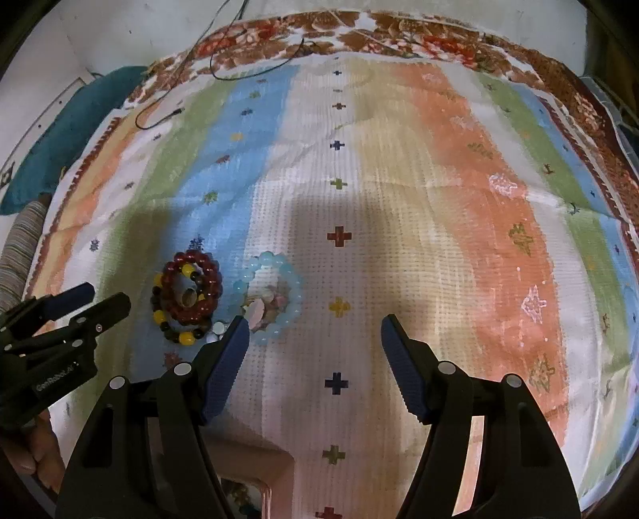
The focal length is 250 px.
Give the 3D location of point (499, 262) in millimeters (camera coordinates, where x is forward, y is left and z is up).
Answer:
(179, -163, -1)

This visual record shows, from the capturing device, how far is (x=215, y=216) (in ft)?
0.77

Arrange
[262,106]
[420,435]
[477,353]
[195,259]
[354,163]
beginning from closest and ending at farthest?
[420,435], [477,353], [195,259], [354,163], [262,106]

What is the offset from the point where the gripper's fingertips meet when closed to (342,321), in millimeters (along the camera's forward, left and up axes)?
(45, -16, -8)

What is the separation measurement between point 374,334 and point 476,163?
9.01 inches

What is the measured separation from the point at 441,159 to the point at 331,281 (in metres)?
0.18

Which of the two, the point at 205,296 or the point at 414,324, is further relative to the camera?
the point at 205,296

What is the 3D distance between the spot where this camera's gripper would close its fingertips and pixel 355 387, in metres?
0.06

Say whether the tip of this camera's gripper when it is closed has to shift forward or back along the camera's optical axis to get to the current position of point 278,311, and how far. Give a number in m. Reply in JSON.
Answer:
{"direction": "forward", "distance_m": 0.055}

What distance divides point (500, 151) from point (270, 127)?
318mm

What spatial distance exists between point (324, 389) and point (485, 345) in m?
0.13

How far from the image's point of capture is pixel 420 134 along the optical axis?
9.92 inches

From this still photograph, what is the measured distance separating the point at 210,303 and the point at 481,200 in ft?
0.90

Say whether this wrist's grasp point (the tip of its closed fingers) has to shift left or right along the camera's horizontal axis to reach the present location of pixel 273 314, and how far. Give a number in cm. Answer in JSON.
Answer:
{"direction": "left", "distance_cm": 3.6}

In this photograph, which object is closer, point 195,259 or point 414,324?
point 414,324

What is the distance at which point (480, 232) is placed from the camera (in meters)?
0.19

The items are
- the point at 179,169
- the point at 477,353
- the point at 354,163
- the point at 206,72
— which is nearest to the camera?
the point at 477,353

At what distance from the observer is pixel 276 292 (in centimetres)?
19.0

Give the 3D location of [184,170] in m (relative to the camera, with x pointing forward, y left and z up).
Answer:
(0.276, 0.179, 0.121)

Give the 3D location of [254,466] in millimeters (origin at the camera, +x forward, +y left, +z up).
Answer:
(131, 48, -154)

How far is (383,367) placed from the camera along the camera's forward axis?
0.16 m

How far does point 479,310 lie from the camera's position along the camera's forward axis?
0.546 ft

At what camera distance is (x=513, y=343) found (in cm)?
15.0

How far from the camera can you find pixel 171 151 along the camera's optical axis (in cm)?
30.3

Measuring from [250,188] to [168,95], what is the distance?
497 mm

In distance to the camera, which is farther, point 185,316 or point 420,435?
point 185,316

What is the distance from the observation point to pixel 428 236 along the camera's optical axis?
195 millimetres
